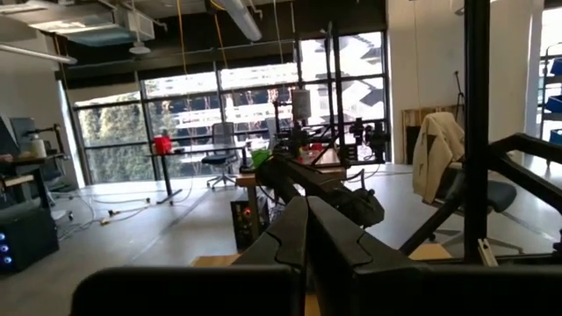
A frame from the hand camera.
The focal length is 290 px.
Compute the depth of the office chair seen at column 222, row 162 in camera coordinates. Estimated at 4.59 metres.
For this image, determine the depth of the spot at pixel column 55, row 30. Around 4.19 metres.
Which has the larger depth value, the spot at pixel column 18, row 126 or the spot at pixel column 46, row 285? My answer is the spot at pixel column 18, row 126.
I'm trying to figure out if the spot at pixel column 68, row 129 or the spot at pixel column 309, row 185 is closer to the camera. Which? That would be the spot at pixel column 309, row 185.
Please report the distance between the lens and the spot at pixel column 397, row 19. Estimated at 4.09 metres.
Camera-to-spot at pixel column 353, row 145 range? I'd estimate 2.33 metres.
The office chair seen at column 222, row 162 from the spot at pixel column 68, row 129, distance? About 2.97 metres.
